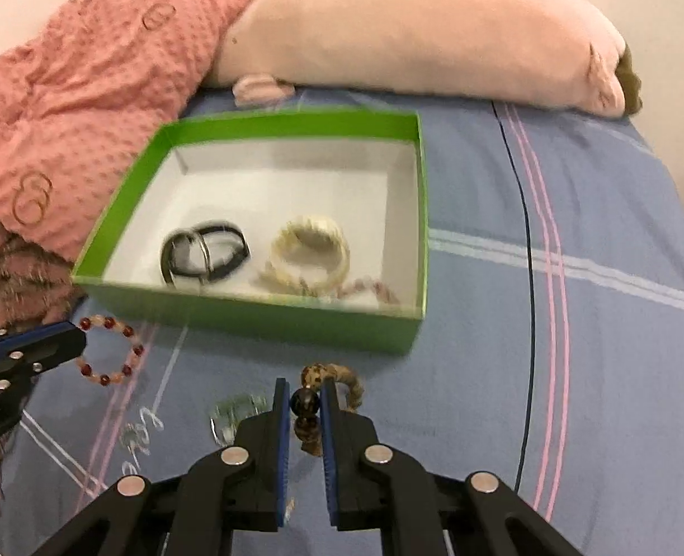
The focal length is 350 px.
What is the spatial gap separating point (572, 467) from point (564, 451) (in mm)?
16

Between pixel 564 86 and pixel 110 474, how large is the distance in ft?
2.231

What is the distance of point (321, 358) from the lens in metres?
0.255

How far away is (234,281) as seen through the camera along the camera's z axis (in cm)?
29.4

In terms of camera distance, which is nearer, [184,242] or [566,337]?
[566,337]

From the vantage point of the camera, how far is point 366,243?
306 mm

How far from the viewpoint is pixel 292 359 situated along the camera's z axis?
256 mm

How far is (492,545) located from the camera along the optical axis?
0.047 metres

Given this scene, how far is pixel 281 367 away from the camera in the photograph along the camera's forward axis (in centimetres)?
25.3

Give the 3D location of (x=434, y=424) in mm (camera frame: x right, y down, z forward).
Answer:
(68, 103, 224)

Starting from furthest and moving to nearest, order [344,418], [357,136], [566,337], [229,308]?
[357,136], [566,337], [229,308], [344,418]

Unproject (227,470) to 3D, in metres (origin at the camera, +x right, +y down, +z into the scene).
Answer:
(-0.026, 0.045, 0.068)

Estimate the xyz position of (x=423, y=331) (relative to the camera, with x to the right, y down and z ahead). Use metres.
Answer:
(0.064, 0.041, 0.262)

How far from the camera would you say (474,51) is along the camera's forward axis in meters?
0.345

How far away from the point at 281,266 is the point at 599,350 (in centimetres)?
29.6

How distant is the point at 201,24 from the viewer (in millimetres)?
381

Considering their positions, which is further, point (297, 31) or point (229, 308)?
point (297, 31)

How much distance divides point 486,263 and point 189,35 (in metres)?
0.486

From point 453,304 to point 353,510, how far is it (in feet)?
0.753

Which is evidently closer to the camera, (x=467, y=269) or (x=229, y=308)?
(x=229, y=308)

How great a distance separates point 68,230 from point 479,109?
532 mm

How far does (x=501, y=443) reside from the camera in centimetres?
21.1

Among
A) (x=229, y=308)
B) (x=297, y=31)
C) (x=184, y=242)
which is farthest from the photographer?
(x=297, y=31)
